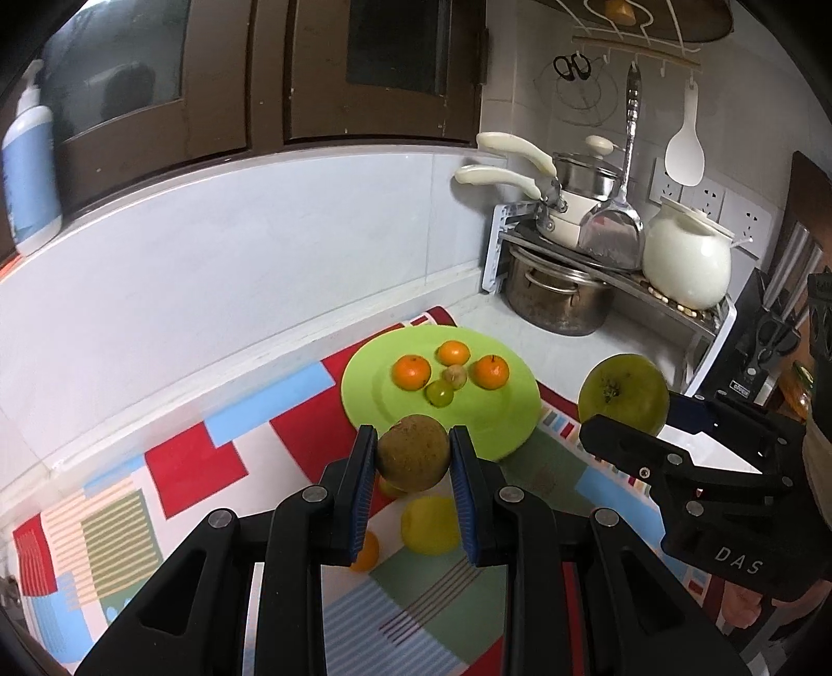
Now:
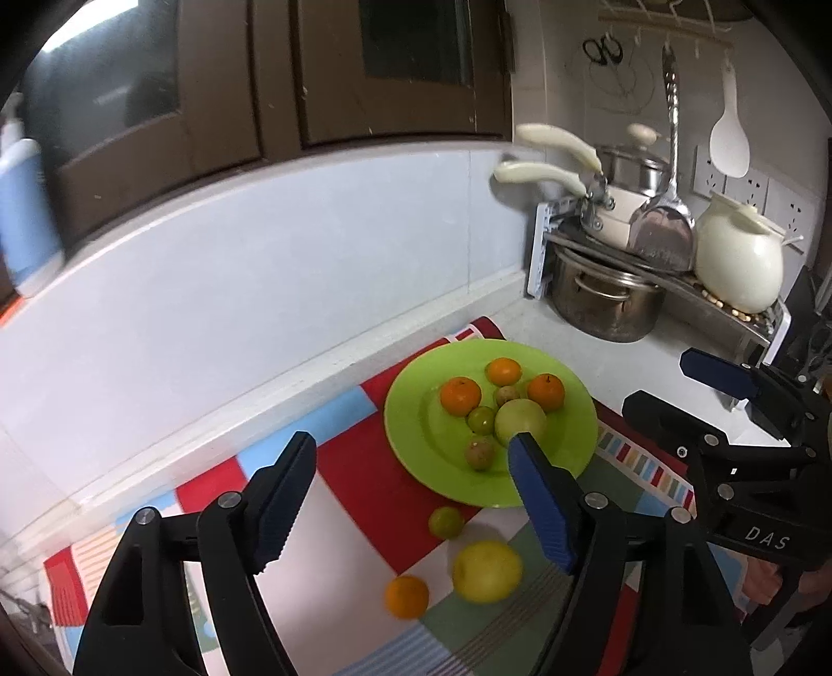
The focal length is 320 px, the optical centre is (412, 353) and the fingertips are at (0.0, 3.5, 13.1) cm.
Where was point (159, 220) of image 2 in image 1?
[155, 195]
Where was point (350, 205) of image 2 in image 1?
[322, 196]
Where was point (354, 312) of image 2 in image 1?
[319, 293]
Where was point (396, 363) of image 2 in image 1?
[354, 343]
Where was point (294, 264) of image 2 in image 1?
[269, 245]
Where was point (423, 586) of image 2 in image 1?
[374, 540]
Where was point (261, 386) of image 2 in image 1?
[231, 355]
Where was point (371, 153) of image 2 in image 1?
[346, 151]
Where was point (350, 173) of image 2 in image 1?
[326, 168]
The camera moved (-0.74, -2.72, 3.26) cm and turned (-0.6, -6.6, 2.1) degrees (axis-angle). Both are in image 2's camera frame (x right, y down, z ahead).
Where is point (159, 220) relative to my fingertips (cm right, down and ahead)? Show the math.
Same point in image 1: (155, 195)
Lens distortion: too large to triangulate
Depth: about 16.6 cm
Right of the camera: about -18.7 cm
Down from the camera: about -9.8 cm
Offset = (right, down, depth) - fingertips = (-18.7, -9.8, 16.6) - (0.0, 3.5, 13.1) = (-18.7, -13.3, 3.5) cm
Would closing now pinch that exact spot? no
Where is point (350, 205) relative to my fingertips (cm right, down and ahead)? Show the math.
Same point in image 1: (322, 196)
Lens distortion: too large to triangulate
Depth: about 26.8 cm
Right of the camera: about -5.7 cm
Down from the camera: about -13.5 cm
Offset = (right, down, depth) - fingertips = (-5.7, -13.5, 26.8) - (0.0, 3.5, 13.1) = (-5.7, -17.0, 13.7) cm
Would closing now pinch that exact spot? no
